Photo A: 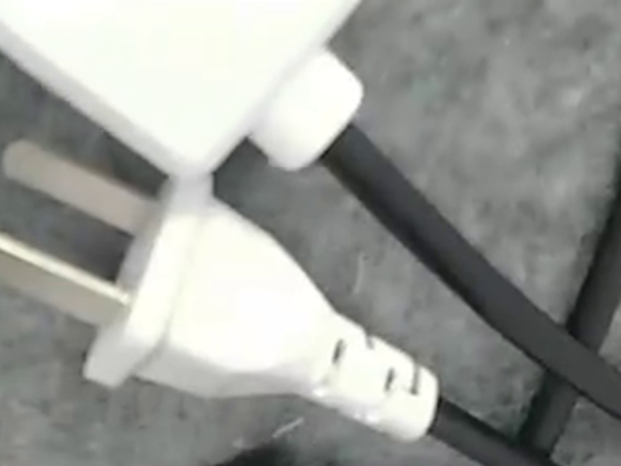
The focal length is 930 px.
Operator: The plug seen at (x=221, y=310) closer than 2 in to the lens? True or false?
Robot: false
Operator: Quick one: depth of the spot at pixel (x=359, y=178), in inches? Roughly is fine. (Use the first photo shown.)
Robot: roughly 4 in
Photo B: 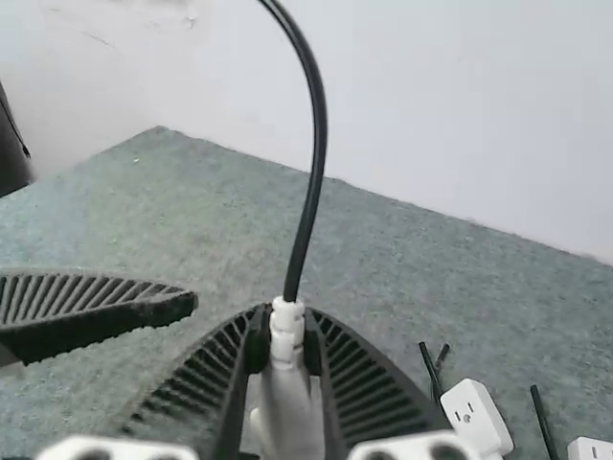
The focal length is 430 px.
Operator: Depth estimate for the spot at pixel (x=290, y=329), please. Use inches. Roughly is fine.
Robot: roughly 4 in
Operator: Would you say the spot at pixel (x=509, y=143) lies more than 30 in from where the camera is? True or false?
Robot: false
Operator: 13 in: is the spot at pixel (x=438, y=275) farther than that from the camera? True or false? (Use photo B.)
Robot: true
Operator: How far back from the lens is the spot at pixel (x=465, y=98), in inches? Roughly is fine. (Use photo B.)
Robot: roughly 17 in
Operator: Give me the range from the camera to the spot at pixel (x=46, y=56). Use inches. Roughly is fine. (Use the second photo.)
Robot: roughly 33 in
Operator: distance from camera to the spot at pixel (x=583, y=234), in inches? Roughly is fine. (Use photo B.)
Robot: roughly 18 in
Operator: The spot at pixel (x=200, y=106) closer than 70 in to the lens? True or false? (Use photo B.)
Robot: true
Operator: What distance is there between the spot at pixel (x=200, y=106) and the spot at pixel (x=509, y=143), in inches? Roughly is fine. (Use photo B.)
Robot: roughly 18 in
